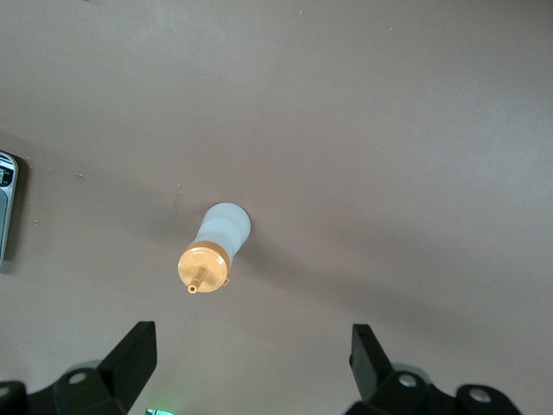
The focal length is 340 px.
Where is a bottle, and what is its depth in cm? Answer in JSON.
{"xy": [204, 264], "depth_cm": 35.0}
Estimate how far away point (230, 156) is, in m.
0.479
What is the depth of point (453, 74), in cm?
43.4
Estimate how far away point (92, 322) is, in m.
0.566
